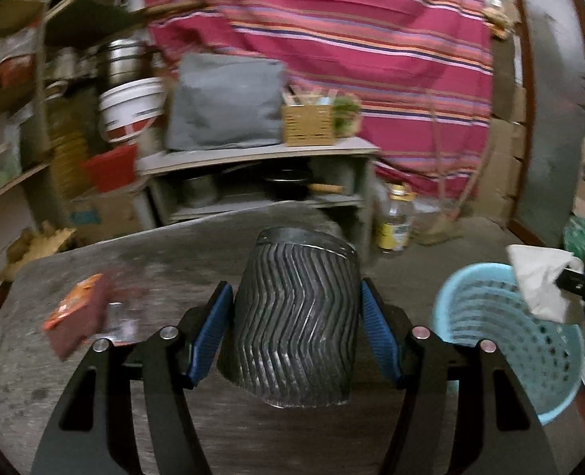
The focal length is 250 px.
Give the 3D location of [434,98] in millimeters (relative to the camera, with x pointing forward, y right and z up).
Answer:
(992, 752, 721)

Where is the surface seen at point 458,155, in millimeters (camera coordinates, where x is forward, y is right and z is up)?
(1155, 974, 467)

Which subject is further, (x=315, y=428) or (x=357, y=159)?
(x=357, y=159)

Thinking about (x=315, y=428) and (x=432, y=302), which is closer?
(x=315, y=428)

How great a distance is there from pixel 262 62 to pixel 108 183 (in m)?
0.658

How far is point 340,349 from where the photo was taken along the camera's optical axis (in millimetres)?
94

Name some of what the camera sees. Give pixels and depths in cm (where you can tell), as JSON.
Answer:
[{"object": "dark ribbed paper cup", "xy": [291, 321], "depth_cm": 9.6}, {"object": "tissue", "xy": [541, 284]}, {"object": "basket", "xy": [493, 321], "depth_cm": 29.5}, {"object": "grey table", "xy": [154, 257], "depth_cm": 36.6}]

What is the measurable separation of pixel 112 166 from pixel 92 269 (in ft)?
1.599

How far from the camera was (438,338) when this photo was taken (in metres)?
0.070

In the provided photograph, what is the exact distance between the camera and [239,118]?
729 mm

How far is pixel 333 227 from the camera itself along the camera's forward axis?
42.1cm

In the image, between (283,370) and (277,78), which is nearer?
(283,370)

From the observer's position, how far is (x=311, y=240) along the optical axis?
0.114 meters

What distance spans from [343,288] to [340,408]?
0.135 meters

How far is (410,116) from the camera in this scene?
1.040 metres

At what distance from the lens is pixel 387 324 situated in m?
0.084

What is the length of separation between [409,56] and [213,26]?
36.58 inches

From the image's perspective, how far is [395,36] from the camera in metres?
0.811
